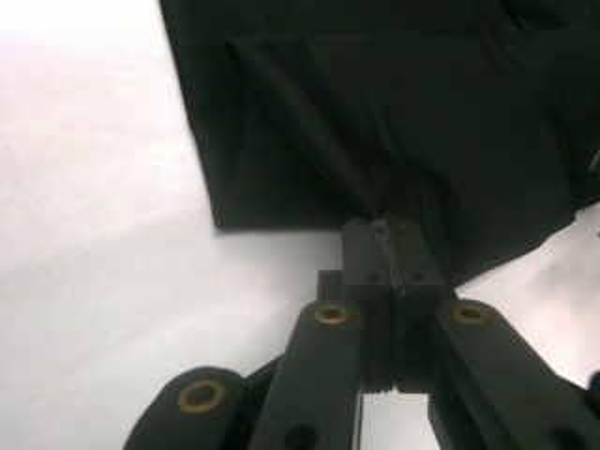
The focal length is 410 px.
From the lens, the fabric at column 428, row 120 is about 142 millimeters away.
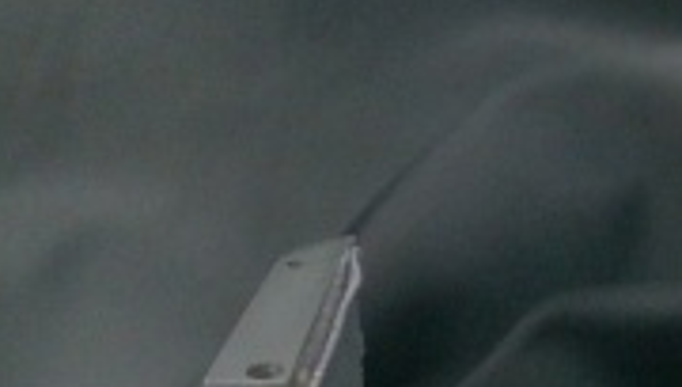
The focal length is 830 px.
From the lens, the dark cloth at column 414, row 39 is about 172 millimeters away.
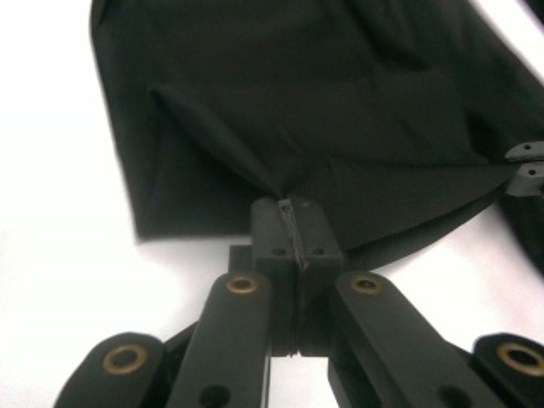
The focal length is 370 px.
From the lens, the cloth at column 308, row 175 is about 175 millimeters away.
